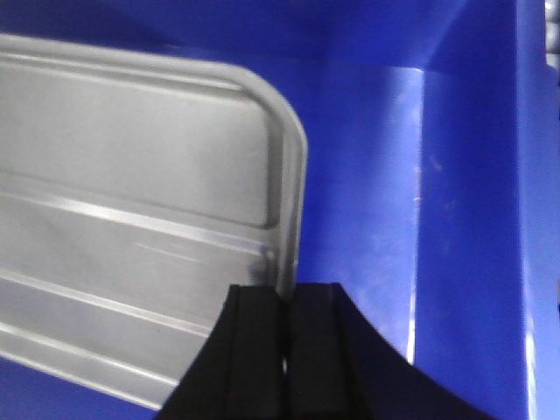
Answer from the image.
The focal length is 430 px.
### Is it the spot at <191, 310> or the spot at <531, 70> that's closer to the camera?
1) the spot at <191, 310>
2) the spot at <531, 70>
1

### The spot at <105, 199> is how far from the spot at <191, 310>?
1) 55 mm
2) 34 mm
1

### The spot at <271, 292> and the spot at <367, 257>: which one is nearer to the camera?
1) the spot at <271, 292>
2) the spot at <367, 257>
1

